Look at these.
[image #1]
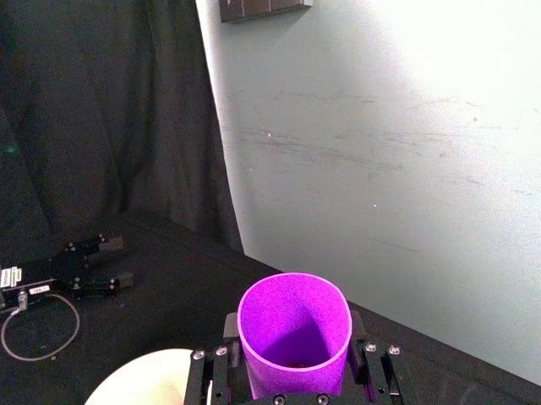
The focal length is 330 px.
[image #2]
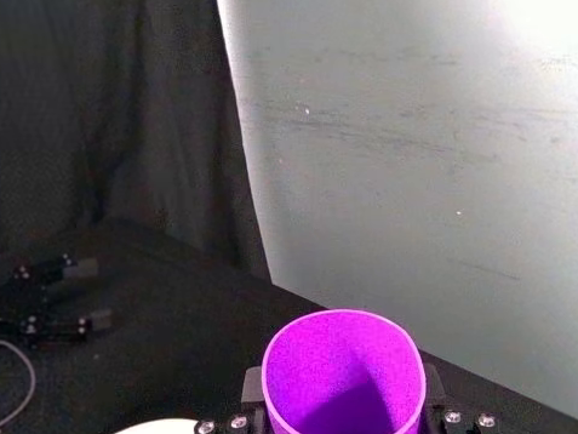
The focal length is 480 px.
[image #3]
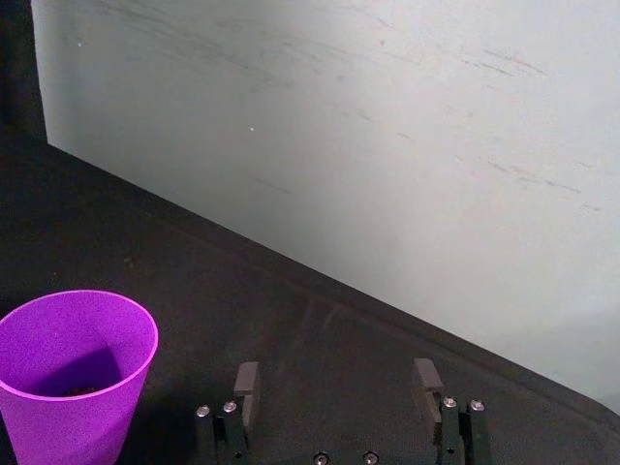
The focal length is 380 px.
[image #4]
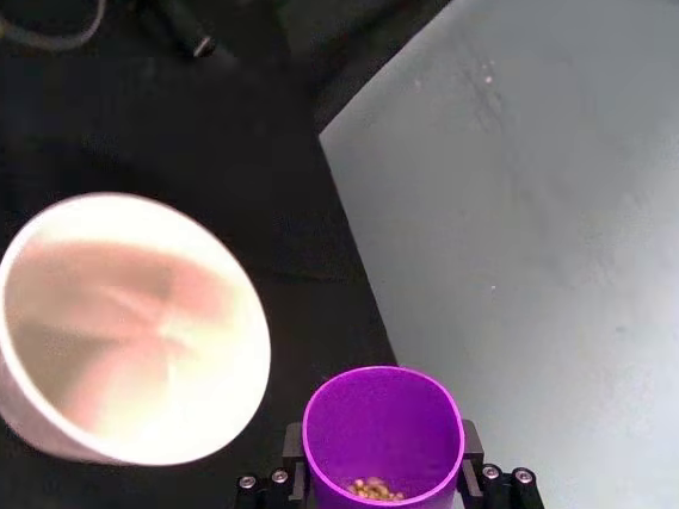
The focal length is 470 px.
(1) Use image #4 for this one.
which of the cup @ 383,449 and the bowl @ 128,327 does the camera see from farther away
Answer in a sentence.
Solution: The more distant is the bowl.
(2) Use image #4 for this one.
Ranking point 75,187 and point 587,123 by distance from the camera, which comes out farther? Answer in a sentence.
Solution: Point 587,123, it's more distant.
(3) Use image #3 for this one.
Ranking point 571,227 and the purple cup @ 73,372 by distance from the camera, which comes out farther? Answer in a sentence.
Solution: Point 571,227 is more distant.
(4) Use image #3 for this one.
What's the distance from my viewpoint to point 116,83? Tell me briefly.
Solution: Maybe 76.3 cm.
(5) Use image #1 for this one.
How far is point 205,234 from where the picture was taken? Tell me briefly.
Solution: Around 104.7 cm.
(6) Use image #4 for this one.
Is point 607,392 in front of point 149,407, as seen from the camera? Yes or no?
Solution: No.
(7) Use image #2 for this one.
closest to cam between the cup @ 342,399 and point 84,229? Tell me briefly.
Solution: Looks like the cup @ 342,399.
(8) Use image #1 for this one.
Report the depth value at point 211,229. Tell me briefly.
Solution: Maybe 104.2 cm.
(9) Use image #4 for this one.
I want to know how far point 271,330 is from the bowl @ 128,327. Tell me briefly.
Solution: Roughly 13.3 cm.
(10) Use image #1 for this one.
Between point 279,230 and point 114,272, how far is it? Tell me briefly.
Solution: roughly 50.4 cm
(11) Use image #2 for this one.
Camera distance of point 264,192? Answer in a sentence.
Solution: The depth is 108.7 cm.
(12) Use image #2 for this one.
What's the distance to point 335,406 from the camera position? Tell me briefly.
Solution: Around 17.3 cm.
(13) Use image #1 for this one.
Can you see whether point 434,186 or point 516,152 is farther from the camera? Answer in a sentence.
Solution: That's point 434,186.
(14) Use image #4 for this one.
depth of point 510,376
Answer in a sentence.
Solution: It's about 70.6 cm away.
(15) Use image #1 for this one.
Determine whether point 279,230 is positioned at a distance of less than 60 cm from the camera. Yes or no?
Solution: No.
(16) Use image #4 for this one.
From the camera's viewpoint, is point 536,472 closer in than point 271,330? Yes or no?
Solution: No.
